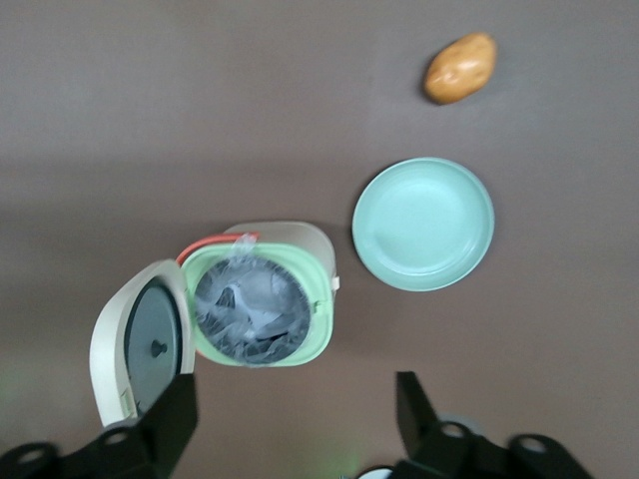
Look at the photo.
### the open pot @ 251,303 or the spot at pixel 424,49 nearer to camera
the open pot @ 251,303

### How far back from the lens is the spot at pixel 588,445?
65.4 centimeters

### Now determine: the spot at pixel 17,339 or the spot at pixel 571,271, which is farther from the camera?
the spot at pixel 17,339

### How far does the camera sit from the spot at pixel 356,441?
70.4 centimeters

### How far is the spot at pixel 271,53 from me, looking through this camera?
53.5 centimeters

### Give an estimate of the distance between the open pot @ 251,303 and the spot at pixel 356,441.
42.4 centimeters

